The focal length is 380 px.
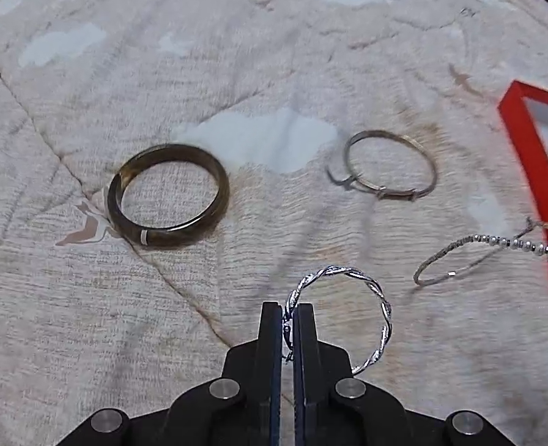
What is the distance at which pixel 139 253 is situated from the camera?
200 mm

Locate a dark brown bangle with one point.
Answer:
(167, 195)

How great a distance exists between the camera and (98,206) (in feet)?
0.704

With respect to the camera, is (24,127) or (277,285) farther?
(24,127)

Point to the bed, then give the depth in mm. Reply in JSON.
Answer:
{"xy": [216, 2], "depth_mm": 387}

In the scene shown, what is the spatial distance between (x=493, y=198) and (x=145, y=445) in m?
0.266

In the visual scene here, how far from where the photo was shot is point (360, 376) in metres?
0.174

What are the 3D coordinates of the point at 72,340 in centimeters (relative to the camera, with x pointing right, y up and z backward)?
(-10.6, -6.2, -17.1)

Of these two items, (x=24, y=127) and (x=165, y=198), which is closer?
(x=165, y=198)

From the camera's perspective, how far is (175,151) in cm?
24.0

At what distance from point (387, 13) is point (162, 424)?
498 millimetres

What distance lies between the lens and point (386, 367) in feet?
0.581

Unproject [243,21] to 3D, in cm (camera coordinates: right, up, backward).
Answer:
(-3.4, 21.3, -36.0)

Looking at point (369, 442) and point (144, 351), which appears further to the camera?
point (144, 351)

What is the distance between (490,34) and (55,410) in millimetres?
641

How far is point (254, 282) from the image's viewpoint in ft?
0.646

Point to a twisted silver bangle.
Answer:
(381, 314)

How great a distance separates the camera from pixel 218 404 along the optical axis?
0.073 meters

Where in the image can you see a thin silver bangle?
[391, 166]

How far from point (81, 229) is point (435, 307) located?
210mm

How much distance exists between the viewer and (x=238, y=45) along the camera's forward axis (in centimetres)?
32.7
